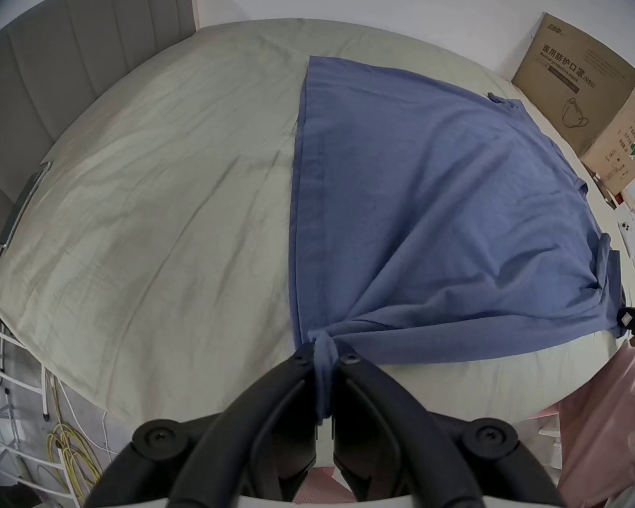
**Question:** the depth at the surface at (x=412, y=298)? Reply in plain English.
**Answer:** I'd estimate 0.158 meters.

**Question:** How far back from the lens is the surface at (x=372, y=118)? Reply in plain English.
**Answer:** 0.242 meters, roughly.

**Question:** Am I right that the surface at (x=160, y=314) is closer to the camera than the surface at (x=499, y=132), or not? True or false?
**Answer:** True

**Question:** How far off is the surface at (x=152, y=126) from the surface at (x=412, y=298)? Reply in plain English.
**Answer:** The distance is about 0.353 meters.

